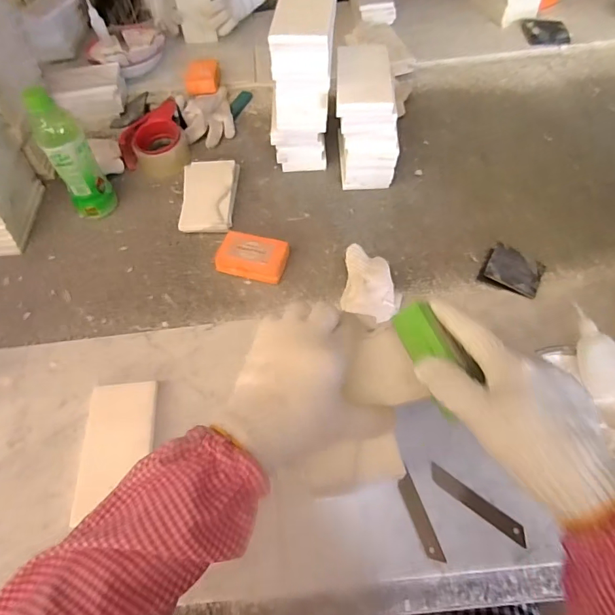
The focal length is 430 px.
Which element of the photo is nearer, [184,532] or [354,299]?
[184,532]

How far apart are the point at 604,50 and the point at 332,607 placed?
110.9cm

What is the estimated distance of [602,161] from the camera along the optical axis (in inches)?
29.52

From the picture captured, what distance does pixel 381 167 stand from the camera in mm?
676

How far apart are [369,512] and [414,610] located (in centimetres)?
9.1

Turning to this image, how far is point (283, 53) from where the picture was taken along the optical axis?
559 mm

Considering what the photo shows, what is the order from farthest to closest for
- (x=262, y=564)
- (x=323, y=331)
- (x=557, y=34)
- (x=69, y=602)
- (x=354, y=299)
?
(x=557, y=34), (x=354, y=299), (x=262, y=564), (x=323, y=331), (x=69, y=602)

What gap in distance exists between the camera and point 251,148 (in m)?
0.79

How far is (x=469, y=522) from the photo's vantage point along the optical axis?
451mm

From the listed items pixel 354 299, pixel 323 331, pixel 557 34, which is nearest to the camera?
pixel 323 331

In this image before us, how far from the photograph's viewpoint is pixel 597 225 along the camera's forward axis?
26.47 inches

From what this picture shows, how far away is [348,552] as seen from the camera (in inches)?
17.12

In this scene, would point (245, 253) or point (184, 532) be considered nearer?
point (184, 532)

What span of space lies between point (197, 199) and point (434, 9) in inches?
31.62

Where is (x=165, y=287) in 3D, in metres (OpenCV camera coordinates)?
(-0.208, -0.030, 0.610)

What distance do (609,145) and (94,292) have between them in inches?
34.76

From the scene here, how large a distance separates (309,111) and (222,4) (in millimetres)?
517

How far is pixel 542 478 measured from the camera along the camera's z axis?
282mm

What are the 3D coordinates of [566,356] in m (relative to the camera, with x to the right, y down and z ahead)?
(0.276, 0.051, 0.489)

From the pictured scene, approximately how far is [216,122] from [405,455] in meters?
0.65

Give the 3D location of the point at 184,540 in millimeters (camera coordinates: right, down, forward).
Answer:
(-72, 134, 249)

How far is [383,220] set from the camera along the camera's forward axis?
67.7 centimetres

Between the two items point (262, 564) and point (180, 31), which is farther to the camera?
point (180, 31)
